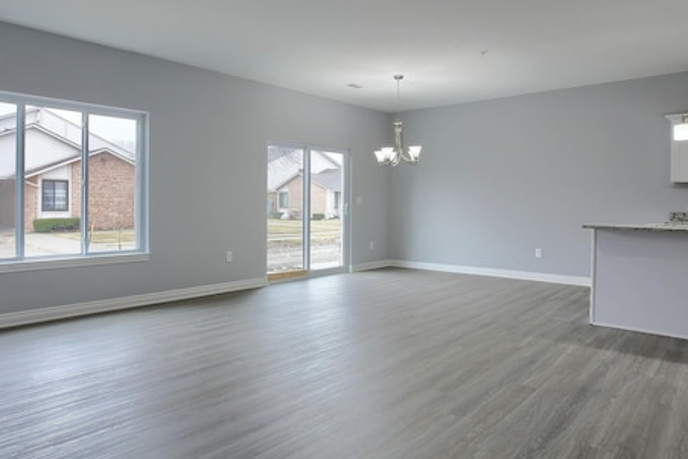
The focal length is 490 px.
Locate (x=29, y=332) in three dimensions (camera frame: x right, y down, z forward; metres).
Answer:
(-2.83, 0.92, 4.39)

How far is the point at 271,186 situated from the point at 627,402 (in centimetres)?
521

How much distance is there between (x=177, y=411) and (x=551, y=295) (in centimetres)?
503

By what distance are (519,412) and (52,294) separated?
4.41 metres

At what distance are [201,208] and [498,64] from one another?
4026 millimetres

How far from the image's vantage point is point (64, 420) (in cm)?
266

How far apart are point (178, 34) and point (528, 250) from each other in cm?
571

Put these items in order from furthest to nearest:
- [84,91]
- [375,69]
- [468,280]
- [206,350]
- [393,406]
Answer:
[468,280] → [375,69] → [84,91] → [206,350] → [393,406]

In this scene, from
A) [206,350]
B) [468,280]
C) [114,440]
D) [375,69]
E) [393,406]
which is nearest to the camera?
[114,440]

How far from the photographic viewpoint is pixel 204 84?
6.09 metres

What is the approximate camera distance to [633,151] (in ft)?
21.6

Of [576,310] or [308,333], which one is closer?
[308,333]

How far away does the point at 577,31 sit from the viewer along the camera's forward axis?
15.5 feet

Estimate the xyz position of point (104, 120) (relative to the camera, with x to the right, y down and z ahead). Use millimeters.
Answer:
(-2677, -1218, 5361)

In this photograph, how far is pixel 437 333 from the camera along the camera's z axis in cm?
449

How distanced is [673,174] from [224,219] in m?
5.61

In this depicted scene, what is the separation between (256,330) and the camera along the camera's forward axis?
14.8 ft

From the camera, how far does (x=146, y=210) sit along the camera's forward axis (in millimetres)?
5583

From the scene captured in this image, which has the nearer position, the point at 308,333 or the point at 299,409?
the point at 299,409

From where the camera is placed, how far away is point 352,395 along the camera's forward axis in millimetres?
3058

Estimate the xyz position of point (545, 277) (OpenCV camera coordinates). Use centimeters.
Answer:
(297, 70, 741)

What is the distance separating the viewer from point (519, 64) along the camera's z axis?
19.3 feet

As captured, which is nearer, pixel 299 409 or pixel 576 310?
pixel 299 409
